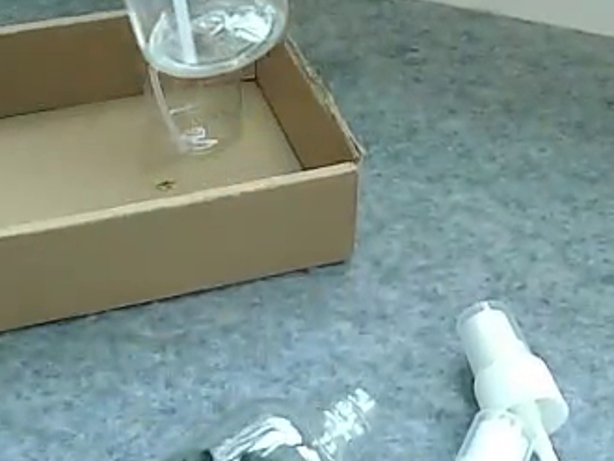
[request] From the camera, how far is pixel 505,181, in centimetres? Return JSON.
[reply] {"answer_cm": 34.5}
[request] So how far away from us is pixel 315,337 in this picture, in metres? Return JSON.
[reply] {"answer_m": 0.277}
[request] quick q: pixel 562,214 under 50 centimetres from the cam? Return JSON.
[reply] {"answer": true}
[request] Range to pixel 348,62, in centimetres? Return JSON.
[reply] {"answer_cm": 42.8}
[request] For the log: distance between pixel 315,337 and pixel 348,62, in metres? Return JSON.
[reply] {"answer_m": 0.193}
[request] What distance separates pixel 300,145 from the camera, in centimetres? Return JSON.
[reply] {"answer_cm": 34.4}
